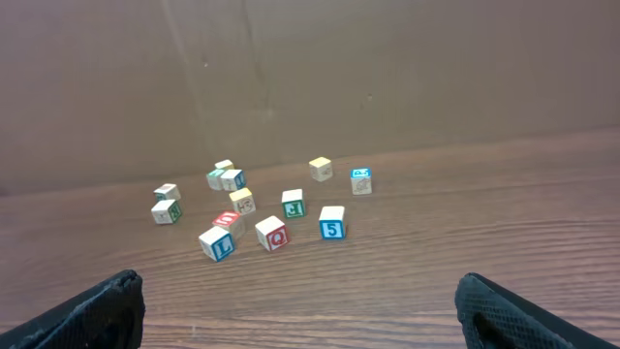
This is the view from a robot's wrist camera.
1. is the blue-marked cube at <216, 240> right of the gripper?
No
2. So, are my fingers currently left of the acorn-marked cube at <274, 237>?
No
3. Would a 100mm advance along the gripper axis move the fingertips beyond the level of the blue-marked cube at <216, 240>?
No
